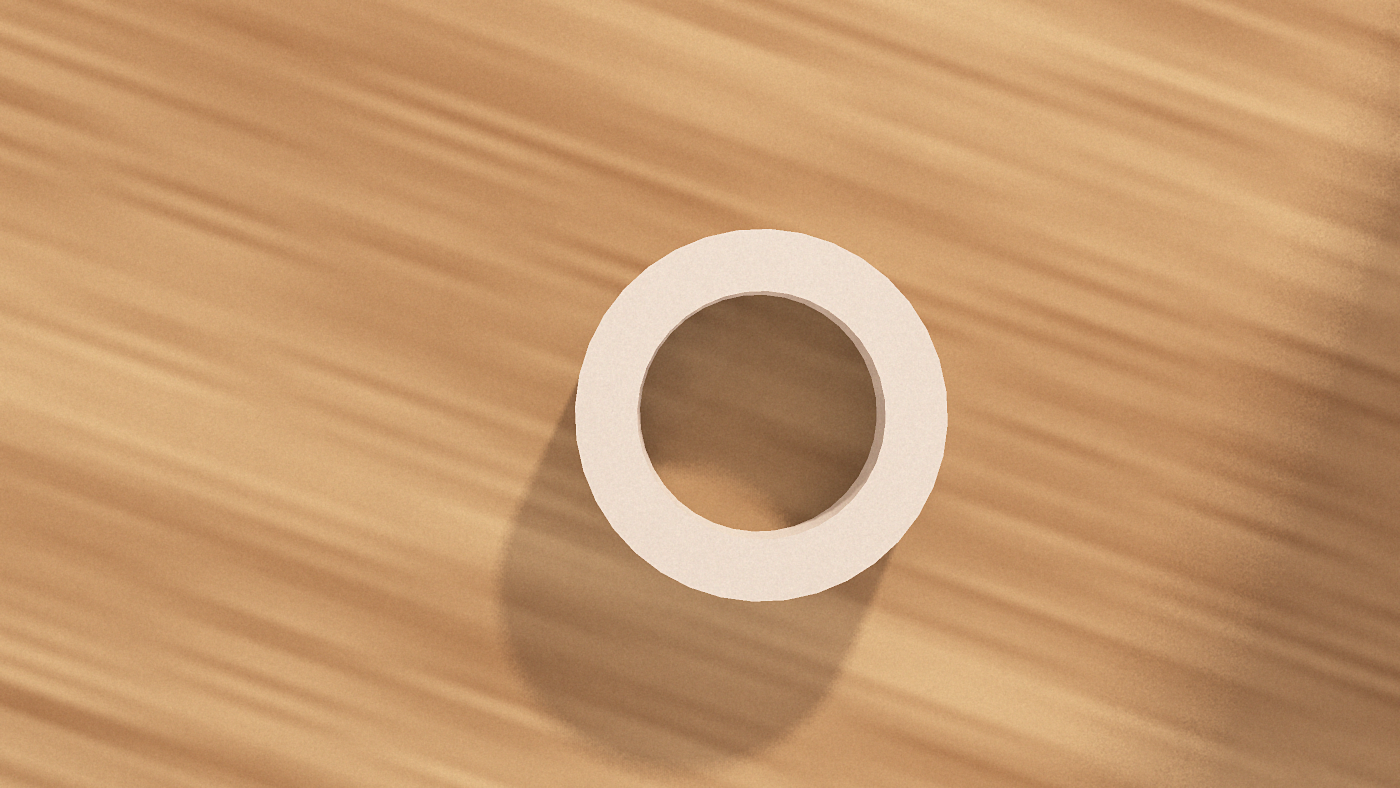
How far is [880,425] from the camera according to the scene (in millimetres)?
386

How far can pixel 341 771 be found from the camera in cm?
39.6

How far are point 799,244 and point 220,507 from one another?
0.087 metres

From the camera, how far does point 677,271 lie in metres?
0.377

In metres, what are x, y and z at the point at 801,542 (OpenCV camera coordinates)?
(0.013, 0.019, 0.377)

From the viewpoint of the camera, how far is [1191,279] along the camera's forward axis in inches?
15.58

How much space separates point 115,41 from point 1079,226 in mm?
132

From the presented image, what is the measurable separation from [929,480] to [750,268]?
36mm

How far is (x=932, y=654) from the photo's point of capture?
1.300ft

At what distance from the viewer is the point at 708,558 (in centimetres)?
37.7

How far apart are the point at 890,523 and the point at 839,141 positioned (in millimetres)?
54

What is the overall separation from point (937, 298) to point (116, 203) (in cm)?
11.2

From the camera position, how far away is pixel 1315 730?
15.60 inches

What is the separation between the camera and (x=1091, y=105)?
1.298ft

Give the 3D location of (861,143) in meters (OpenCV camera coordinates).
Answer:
(0.022, -0.034, 0.396)

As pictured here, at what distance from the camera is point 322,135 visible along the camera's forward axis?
0.396m

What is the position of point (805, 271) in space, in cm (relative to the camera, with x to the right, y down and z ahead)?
(1.4, -1.6, 37.7)

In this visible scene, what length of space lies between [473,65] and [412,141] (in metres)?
0.013
